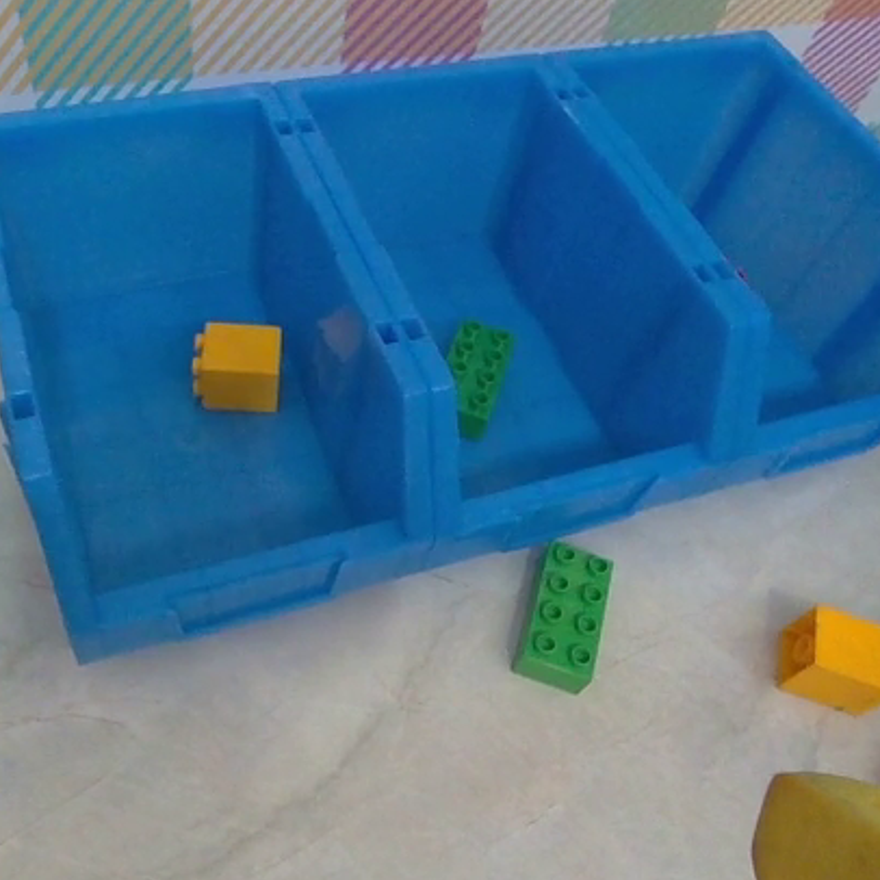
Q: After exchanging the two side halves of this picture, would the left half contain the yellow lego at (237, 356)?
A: No
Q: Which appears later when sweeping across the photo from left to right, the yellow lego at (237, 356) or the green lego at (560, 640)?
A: The green lego
